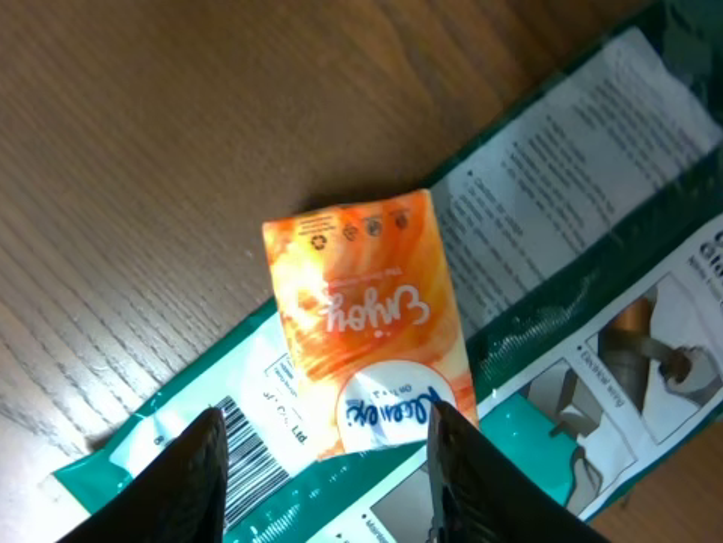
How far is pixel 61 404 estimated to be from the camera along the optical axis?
17.3cm

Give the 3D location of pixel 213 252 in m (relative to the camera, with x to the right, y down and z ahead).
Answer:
(-0.055, -0.007, 0.176)

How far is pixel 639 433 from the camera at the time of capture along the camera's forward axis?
0.606 ft

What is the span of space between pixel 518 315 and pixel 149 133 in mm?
148

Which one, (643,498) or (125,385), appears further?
(643,498)

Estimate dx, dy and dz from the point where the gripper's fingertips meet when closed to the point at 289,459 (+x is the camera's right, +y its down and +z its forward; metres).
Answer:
(-0.017, 0.031, 0.076)

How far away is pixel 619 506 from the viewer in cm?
19.7

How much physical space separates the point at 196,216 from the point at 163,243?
0.016 meters

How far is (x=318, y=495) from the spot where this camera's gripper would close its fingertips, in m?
0.089

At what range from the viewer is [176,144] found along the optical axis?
0.568ft

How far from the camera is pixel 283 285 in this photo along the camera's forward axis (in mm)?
147

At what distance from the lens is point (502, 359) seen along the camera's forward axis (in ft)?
0.583

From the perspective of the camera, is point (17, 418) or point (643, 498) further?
point (643, 498)

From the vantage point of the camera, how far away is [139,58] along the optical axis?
0.170 metres

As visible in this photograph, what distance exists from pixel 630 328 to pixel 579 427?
39mm

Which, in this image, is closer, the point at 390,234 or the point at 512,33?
the point at 390,234

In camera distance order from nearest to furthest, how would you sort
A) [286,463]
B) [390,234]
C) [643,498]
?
[390,234] < [286,463] < [643,498]

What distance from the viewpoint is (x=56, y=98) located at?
168 mm

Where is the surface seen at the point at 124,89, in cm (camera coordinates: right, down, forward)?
(-8.7, -6.6, 17.0)

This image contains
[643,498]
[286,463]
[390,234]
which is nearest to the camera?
[390,234]

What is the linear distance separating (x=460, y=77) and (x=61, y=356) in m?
0.181

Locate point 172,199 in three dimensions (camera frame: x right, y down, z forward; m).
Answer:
(-0.070, -0.026, 0.174)

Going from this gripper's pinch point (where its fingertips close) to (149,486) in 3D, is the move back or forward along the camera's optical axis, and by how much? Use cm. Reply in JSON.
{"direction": "back", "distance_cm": 3.2}

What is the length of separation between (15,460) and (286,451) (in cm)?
10.4

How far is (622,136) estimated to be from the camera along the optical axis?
0.179 m

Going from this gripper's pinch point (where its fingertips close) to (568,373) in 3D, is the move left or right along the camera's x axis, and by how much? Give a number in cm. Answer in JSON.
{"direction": "right", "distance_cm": 8.1}
